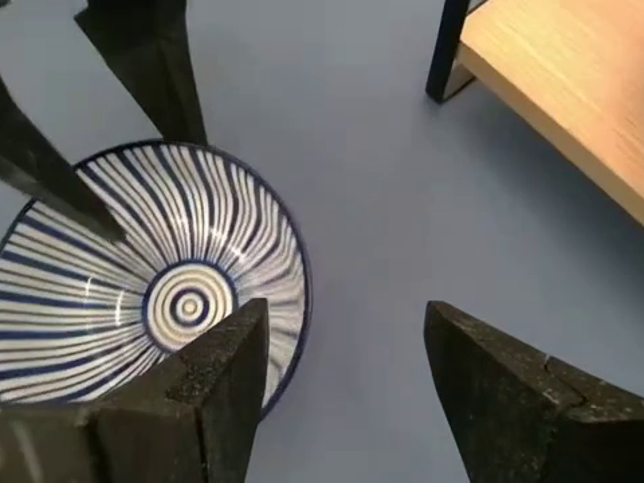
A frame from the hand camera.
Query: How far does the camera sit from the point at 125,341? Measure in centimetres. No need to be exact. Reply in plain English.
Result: The distance from the camera to the point at 125,341 is 19 centimetres.
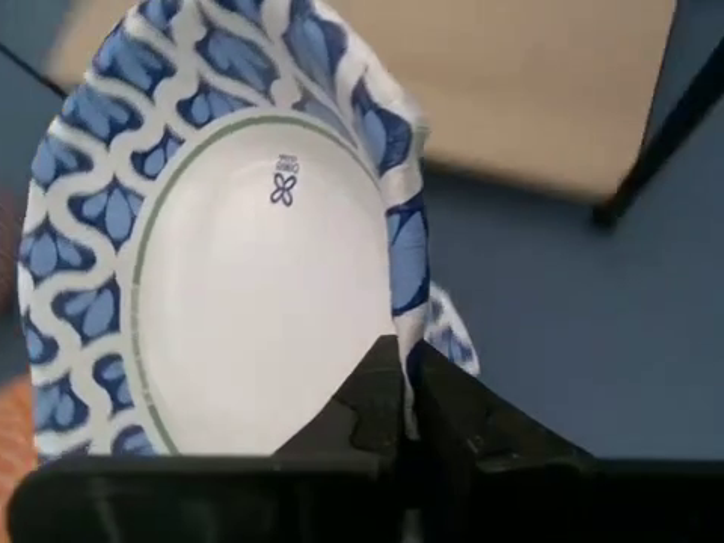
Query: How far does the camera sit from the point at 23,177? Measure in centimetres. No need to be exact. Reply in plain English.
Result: The distance from the camera to the point at 23,177 is 43 centimetres.
